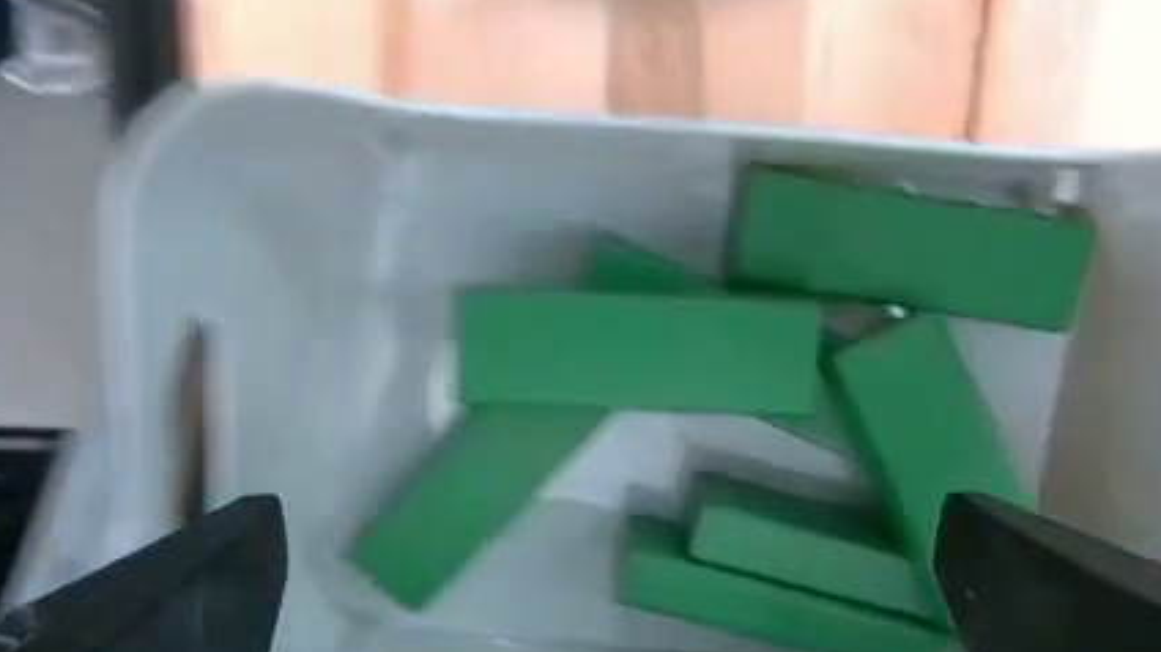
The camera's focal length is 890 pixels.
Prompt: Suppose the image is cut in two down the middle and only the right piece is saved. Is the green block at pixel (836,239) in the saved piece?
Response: yes

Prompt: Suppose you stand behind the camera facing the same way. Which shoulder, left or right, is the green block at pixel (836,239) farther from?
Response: left

